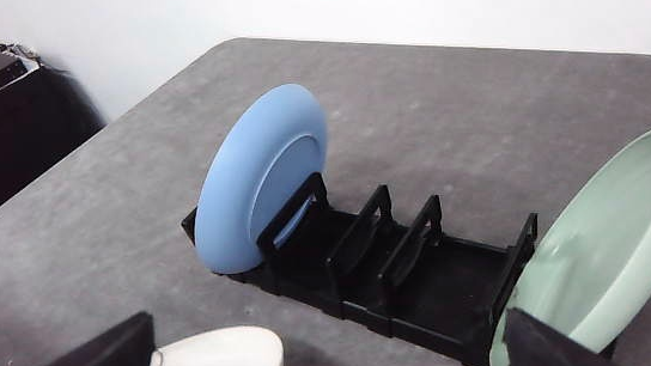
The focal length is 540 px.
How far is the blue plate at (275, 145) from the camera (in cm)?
49.9
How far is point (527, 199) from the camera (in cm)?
55.5
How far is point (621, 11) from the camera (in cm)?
66.2
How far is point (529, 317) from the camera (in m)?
0.119
